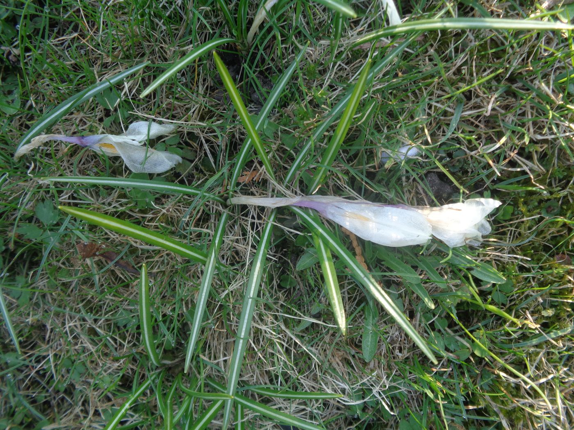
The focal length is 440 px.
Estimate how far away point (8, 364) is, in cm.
27.8
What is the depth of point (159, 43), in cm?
24.7
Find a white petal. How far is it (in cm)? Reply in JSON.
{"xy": [380, 223], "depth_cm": 20.1}
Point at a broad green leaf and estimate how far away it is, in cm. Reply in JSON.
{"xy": [136, 232], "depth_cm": 18.2}
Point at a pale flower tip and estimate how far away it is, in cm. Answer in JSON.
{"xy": [461, 221], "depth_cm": 20.8}
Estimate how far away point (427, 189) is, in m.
0.238
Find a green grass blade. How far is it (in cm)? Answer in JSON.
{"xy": [134, 184], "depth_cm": 21.3}
